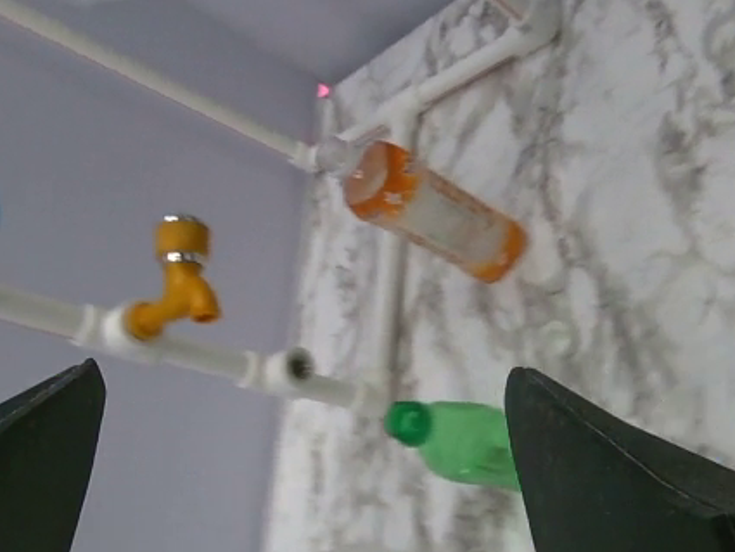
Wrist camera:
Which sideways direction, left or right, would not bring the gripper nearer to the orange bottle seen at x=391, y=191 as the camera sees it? Left
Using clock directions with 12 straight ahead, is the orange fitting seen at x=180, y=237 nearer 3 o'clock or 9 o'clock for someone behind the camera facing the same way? 9 o'clock
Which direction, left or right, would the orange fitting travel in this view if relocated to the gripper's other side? Right
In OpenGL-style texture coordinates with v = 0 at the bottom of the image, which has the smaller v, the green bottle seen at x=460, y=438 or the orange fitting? The green bottle
